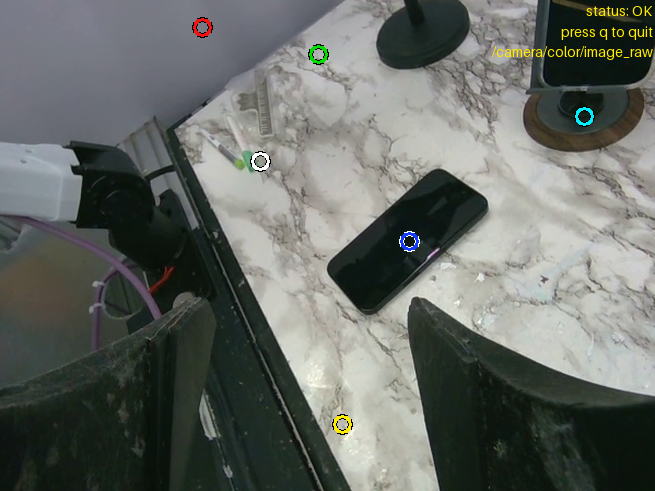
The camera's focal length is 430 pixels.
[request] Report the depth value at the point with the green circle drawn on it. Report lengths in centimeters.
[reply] 60.1
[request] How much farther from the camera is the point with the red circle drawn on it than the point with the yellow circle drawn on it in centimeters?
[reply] 30.3
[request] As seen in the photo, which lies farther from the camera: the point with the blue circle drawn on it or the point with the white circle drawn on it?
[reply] point with the white circle drawn on it
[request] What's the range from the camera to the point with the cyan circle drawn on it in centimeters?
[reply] 37.3
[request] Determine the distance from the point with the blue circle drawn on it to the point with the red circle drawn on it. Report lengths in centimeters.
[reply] 48.3
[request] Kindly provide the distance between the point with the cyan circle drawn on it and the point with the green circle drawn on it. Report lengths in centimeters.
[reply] 36.3
